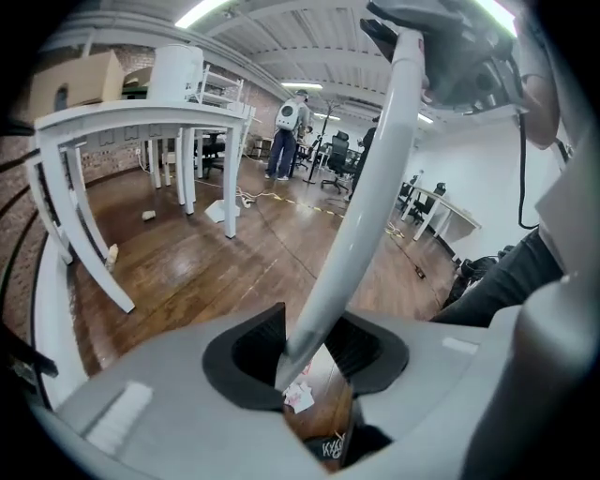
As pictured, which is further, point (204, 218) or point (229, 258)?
point (204, 218)

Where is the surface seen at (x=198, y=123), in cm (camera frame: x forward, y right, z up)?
(40.0, -41.0, 45.4)

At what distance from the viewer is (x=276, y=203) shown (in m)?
1.602

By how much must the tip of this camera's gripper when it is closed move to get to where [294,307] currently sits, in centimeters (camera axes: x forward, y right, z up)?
(55.3, -3.7, -30.1)

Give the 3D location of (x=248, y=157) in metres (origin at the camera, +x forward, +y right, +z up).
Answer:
(4.059, -1.664, 2.555)

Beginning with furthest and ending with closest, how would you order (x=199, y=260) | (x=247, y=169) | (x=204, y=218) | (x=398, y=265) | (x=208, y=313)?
(x=247, y=169)
(x=398, y=265)
(x=204, y=218)
(x=199, y=260)
(x=208, y=313)

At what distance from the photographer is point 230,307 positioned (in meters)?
0.567

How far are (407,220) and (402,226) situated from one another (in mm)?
702

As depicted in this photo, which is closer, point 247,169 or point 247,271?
point 247,271

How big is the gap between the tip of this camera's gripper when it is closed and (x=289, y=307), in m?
0.625

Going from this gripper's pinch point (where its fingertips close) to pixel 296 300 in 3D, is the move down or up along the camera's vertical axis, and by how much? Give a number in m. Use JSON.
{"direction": "down", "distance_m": 0.281}

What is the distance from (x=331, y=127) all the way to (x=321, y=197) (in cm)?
490.8

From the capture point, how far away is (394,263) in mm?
1179

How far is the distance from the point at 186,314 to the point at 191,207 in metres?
0.904

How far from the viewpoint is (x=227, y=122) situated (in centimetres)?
51.0

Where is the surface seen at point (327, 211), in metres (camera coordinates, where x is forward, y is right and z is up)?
(1.809, 0.352, 0.325)

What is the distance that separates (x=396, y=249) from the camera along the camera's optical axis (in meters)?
1.422

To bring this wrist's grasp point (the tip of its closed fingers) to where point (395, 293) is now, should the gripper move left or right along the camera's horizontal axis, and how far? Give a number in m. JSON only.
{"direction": "right", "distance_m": 0.678}

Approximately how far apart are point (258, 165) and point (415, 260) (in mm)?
3718

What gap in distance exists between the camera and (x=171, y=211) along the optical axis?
39.03 inches

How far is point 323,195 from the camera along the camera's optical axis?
236.2cm

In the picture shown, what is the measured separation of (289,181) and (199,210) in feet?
6.065

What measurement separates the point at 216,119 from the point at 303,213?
3.964ft

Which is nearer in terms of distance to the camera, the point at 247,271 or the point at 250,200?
the point at 247,271

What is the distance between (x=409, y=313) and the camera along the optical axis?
74.3 cm

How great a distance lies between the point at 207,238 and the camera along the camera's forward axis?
0.875 m

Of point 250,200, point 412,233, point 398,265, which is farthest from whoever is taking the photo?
point 412,233
